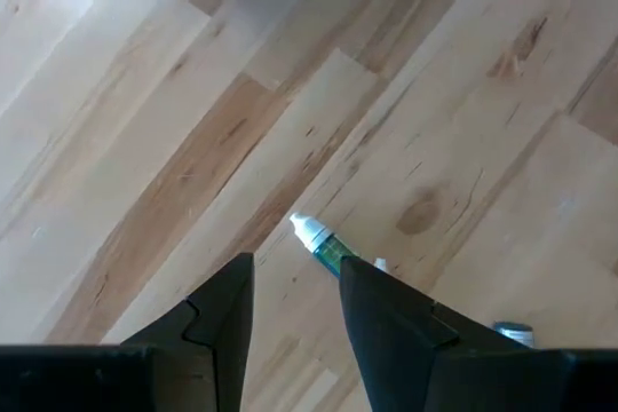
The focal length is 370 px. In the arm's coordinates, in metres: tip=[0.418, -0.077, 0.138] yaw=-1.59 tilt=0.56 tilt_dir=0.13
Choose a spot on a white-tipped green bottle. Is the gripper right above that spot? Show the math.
White-tipped green bottle: at (323, 243)
Spot straight below the gripper: (305, 279)
Gap right in the picture ~ 0.012 m
Gap up in the picture ~ 0.021 m
Picture right, in the arm's axes = (cos(yaw), sin(yaw)) = (cos(-1.59), sin(-1.59)) = (-0.019, -1.000)
Picture up, in the arm's axes = (-sin(yaw), cos(yaw)) = (1.000, -0.019)
Move = gap right * picture right + gap up * picture up = 0.012 * (-0.019, -1.000) + 0.021 * (1.000, -0.019) = (0.021, -0.012) m
Goal = tip + move = (0.418, -0.077) + (0.021, -0.012) = (0.439, -0.089) m
Length of the move = sqrt(0.021**2 + (-0.012)**2) = 0.024 m
Lined up (within 0.02 m)? 0.024 >= 0.02, so no
